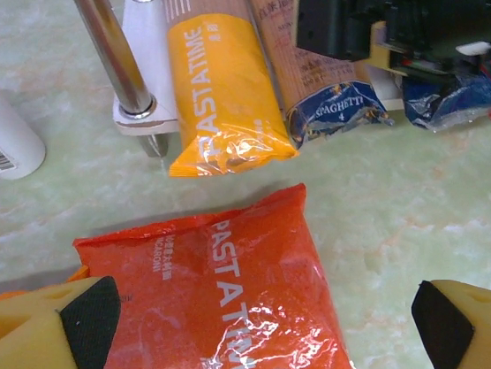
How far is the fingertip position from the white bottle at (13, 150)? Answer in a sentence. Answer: Measured at the fingertips, my distance to the white bottle at (13, 150) is 29.9cm.
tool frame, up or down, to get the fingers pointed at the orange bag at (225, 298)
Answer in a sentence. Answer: In the gripper's frame, pointing straight at the orange bag at (225, 298) requires the gripper to move down.
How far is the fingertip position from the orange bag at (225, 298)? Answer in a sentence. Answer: Measured at the fingertips, my distance to the orange bag at (225, 298) is 13.4cm.
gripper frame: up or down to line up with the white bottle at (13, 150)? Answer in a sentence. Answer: For pointing at the white bottle at (13, 150), the required vertical shift in the gripper's own frame is down.
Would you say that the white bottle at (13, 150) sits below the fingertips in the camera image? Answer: No.
